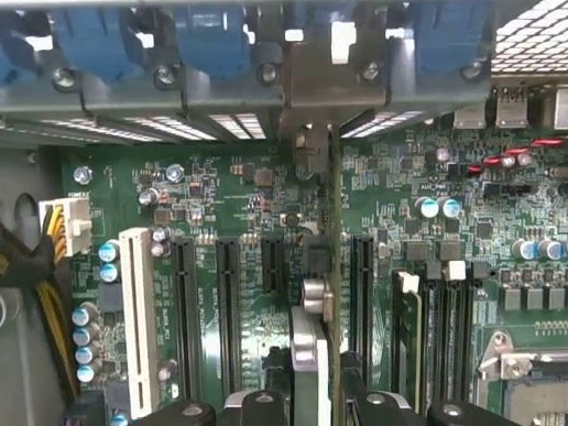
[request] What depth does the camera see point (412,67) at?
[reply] That's 8.7 cm.
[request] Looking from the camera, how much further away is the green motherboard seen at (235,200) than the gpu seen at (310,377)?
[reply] 6.5 cm behind.
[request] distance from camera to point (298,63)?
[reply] Roughly 8.8 cm from the viewpoint.
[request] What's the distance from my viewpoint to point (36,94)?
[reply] Depth: 8.7 cm.
